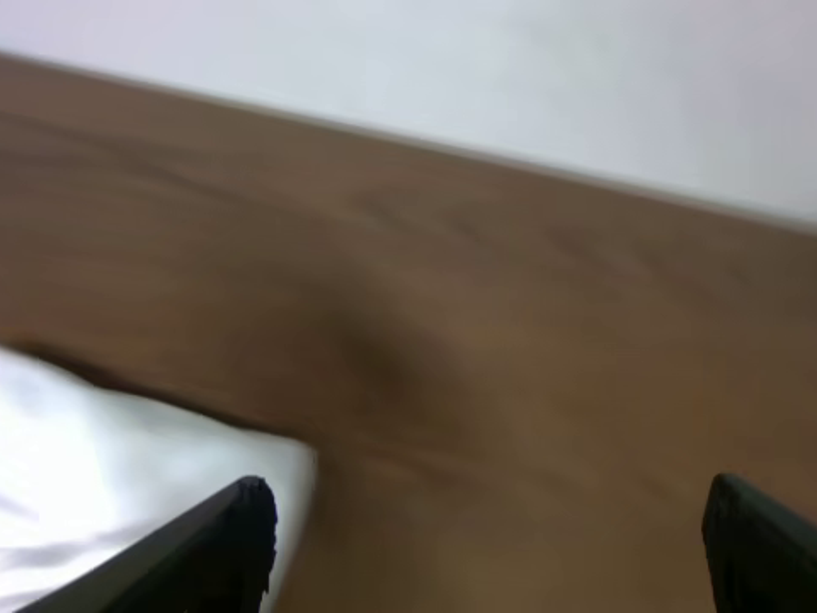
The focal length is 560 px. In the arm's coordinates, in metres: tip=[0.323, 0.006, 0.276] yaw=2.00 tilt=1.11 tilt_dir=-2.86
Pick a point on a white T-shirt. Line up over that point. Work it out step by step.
White T-shirt: at (68, 469)
Going straight down, the gripper lands: below the image
Offset right in the image: about -0.162 m
Offset up in the image: about 0.077 m
Image right, in the arm's axes = (cos(yaw), sin(yaw)) = (cos(2.00), sin(2.00)) = (-0.416, 0.909)
Image up, in the arm's axes = (-sin(yaw), cos(yaw)) = (-0.909, -0.416)
Move = offset right * image right + offset up * image up = -0.162 * (-0.416, 0.909) + 0.077 * (-0.909, -0.416) = (-0.003, -0.179) m
Target = tip + move = (0.323, 0.006) + (-0.003, -0.179) = (0.320, -0.173) m
Distance to move = sqrt((-0.003)^2 + (-0.179)^2) = 0.179 m
Lined up before the move (within 0.02 m)? 0.179 >= 0.02, so no
